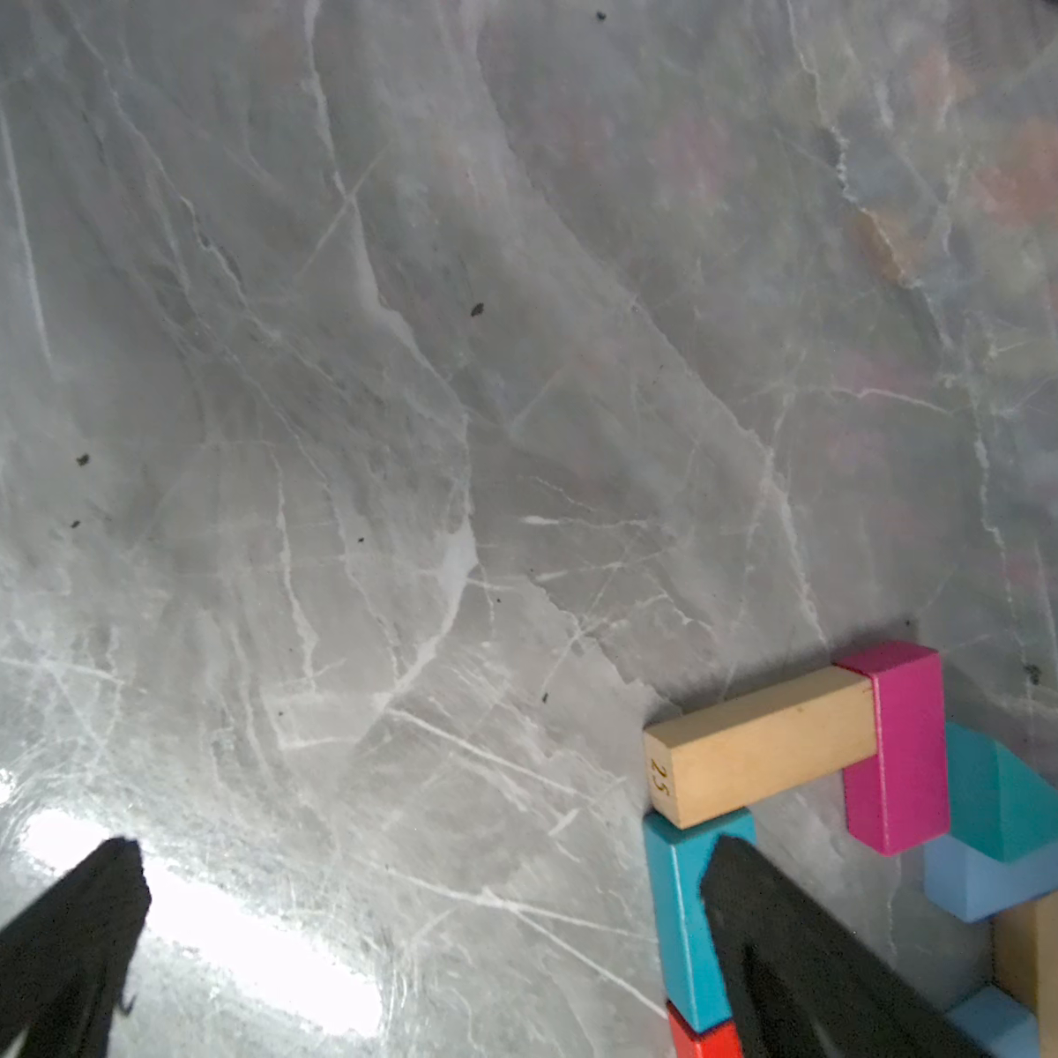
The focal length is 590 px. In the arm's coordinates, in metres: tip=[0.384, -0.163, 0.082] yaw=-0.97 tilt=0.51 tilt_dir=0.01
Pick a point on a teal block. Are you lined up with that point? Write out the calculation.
Teal block: at (1012, 813)
Spot straight below the gripper: (367, 716)
Error right in the picture ≈ 0.201 m
Error up in the picture ≈ -0.039 m
Picture right, in the arm's axes = (cos(yaw), sin(yaw)) = (cos(-0.97), sin(-0.97)) = (0.565, -0.825)
Picture up, in the arm's axes = (-sin(yaw), cos(yaw)) = (0.825, 0.565)
Move = error right · picture right + error up · picture up = 0.201 · (0.565, -0.825) + (-0.039) · (0.825, 0.565) = (0.081, -0.188) m
Target = tip + move = (0.384, -0.163) + (0.081, -0.188) = (0.465, -0.351) m
Distance to move = √(0.081² + (-0.188)²) = 0.205 m
Lined up (within 0.02 m)? 0.205 ≥ 0.02, so no
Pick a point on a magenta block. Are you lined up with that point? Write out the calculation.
Magenta block: at (895, 784)
Spot straight below the gripper: (367, 716)
Error right in the picture ≈ 0.171 m
Error up in the picture ≈ -0.034 m
Picture right, in the arm's axes = (cos(yaw), sin(yaw)) = (cos(-0.97), sin(-0.97)) = (0.565, -0.825)
Picture up, in the arm's axes = (-sin(yaw), cos(yaw)) = (0.825, 0.565)
Move = error right · picture right + error up · picture up = 0.171 · (0.565, -0.825) + (-0.034) · (0.825, 0.565) = (0.069, -0.160) m
Target = tip + move = (0.384, -0.163) + (0.069, -0.160) = (0.453, -0.323) m
Distance to move = √(0.069² + (-0.160)²) = 0.174 m
Lined up (within 0.02 m)? 0.174 ≥ 0.02, so no
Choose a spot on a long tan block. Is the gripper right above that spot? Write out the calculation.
Long tan block: at (783, 736)
Spot straight below the gripper: (367, 716)
Error right in the picture ≈ 0.125 m
Error up in the picture ≈ -0.013 m
Picture right, in the arm's axes = (cos(yaw), sin(yaw)) = (cos(-0.97), sin(-0.97)) = (0.565, -0.825)
Picture up, in the arm's axes = (-sin(yaw), cos(yaw)) = (0.825, 0.565)
Move = error right · picture right + error up · picture up = 0.125 · (0.565, -0.825) + (-0.013) · (0.825, 0.565) = (0.060, -0.110) m
Target = tip + move = (0.384, -0.163) + (0.060, -0.110) = (0.444, -0.273) m
Distance to move = √(0.060² + (-0.110)²) = 0.125 m
Lined up (within 0.02 m)? 0.125 ≥ 0.02, so no
